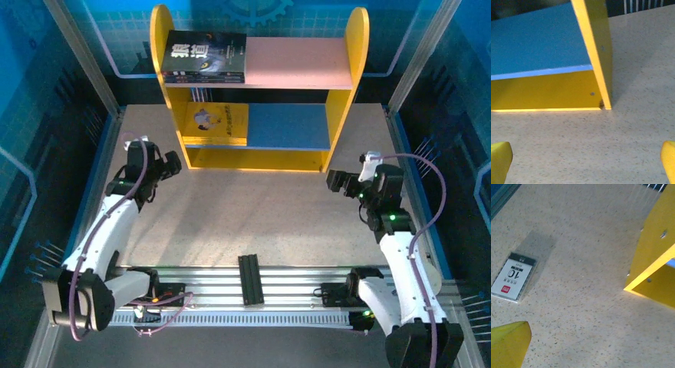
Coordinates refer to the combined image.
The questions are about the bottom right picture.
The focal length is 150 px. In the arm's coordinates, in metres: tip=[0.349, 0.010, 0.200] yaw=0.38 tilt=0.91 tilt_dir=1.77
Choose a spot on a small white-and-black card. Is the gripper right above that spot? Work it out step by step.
Small white-and-black card: pixel (512, 279)
Going straight down, the gripper lands at: (580, 337)
Error right in the picture ≈ -0.127 m
Error up in the picture ≈ 0.090 m
Picture right, in the arm's axes = (cos(yaw), sin(yaw)) = (cos(0.38), sin(0.38)) = (0.929, 0.371)
Picture up, in the arm's axes = (-sin(yaw), cos(yaw)) = (-0.371, 0.929)
Move = error right × picture right + error up × picture up = -0.127 × (0.929, 0.371) + 0.090 × (-0.371, 0.929) = (-0.151, 0.036) m
New position = tip + move = (0.349, 0.010) + (-0.151, 0.036) = (0.198, 0.046) m
Length of the move = √((-0.151)² + 0.036²) = 0.155 m
Lined up (within 0.02 m)? 0.155 ≥ 0.02, so no
